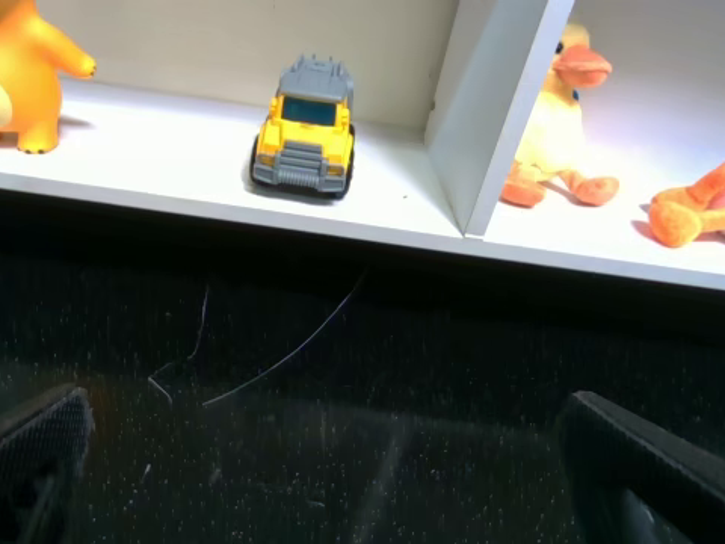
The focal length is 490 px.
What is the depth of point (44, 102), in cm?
31.2
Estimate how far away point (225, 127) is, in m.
0.405
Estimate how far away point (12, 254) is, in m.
0.383
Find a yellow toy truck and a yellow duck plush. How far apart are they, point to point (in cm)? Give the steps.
Yellow toy truck: at (302, 153), depth ≈ 29.4 cm
Yellow duck plush: at (552, 150), depth ≈ 34.7 cm
Difference in the image plane ≈ 18.0 cm
Depth difference = 34.7 - 29.4 = 5.3 cm
Straight-line distance = √(difference in the image plane² + depth difference²) = √(18.0² + 5.3²) = 18.8 cm
